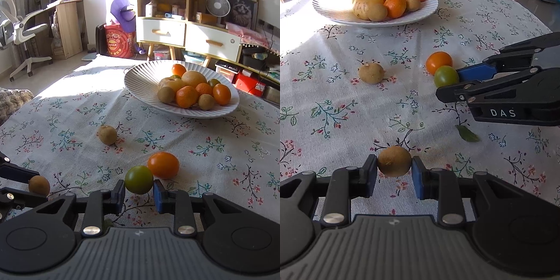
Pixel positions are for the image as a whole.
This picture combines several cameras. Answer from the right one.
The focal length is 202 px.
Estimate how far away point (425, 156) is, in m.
0.184
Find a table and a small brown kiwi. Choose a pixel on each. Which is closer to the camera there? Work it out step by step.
Table: at (297, 96), depth ≈ 20.8 cm
Small brown kiwi: at (394, 161), depth ≈ 14.0 cm
Comparison: 14.0 < 20.8
Closer to the camera: small brown kiwi
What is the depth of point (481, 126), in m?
0.206
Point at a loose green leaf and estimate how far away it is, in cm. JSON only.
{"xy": [467, 133], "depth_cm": 20.1}
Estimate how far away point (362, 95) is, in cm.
21.8
